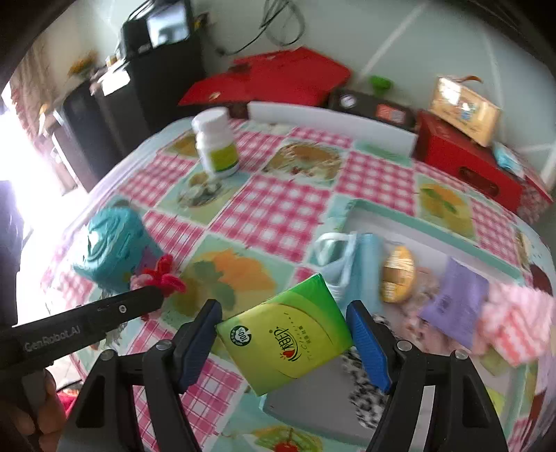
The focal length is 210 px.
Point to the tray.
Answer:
(409, 223)

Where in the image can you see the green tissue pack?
(284, 334)

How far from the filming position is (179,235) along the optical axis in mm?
251

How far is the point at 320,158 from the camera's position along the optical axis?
33.1 cm

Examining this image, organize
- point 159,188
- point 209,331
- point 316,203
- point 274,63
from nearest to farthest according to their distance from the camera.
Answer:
point 209,331
point 316,203
point 159,188
point 274,63

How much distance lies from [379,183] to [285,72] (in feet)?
1.13

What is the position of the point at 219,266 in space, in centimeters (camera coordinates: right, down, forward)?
(-6.8, 2.2, 22.3)

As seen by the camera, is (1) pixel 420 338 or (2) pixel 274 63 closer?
(1) pixel 420 338

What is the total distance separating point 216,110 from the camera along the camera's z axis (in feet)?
0.83

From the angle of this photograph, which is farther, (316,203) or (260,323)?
(316,203)

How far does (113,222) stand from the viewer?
0.501 ft

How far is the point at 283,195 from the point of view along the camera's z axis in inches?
11.11

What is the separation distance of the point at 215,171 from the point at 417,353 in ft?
1.06

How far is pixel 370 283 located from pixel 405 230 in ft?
0.33

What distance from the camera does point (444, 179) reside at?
29.8 cm

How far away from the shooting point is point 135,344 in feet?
0.56

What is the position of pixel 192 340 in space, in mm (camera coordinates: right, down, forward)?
(-37, 40, 77)

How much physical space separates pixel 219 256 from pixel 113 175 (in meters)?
0.38

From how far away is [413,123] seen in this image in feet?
1.11
